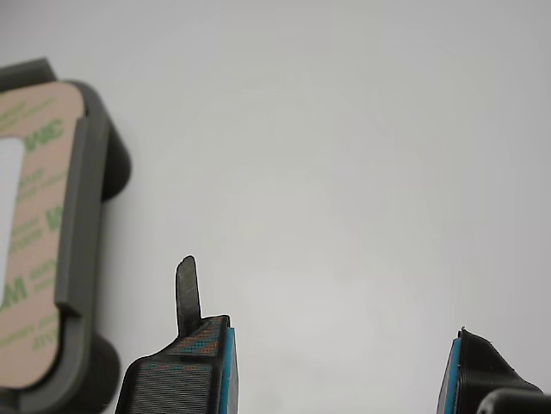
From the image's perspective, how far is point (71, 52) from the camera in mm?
366

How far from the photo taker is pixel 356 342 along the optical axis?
269 millimetres

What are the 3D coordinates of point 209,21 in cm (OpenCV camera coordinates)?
(-5.0, -13.2, 37.2)

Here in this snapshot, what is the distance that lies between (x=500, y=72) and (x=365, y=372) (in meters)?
0.206

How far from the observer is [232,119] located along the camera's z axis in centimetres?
33.6

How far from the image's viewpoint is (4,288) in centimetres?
23.9

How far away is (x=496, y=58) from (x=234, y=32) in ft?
0.559

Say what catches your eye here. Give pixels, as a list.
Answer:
- tan protective film [40, 259]
- grey fixture [86, 216]

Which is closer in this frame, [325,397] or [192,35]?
[325,397]

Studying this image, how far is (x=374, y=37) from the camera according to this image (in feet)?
1.173

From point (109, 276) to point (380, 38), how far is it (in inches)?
8.58

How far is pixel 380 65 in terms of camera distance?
34.7 cm

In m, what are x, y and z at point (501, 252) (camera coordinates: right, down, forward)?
(0.111, 0.016, 0.286)

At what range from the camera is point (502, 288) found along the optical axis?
27.7 centimetres

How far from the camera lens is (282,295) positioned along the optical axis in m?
0.284

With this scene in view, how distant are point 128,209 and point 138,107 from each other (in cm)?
6.9
